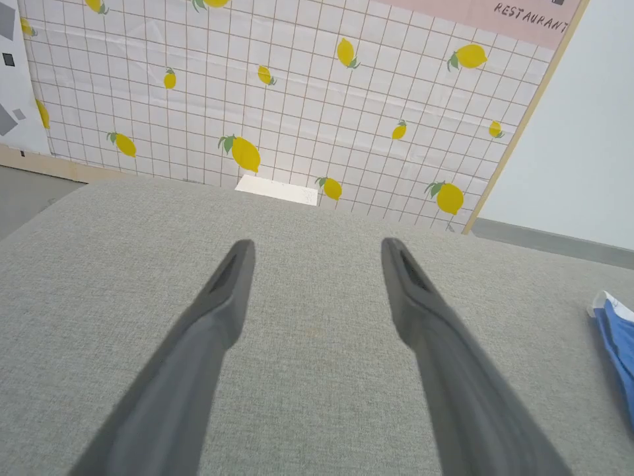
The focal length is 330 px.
dist the surface at (22, 317) to the surface at (140, 64) = 0.766 m
depth of the surface at (87, 188) = 0.364 m
the surface at (212, 104) vs the surface at (22, 317) closest = The surface at (22, 317)
depth diff the surface at (188, 158) - the surface at (199, 226) = 0.570 m
straight-line distance the surface at (87, 188) to the surface at (212, 104) = 0.535 m
spatial distance the surface at (188, 158) to the surface at (79, 294) = 0.744 m
depth of the surface at (79, 294) = 0.237 m
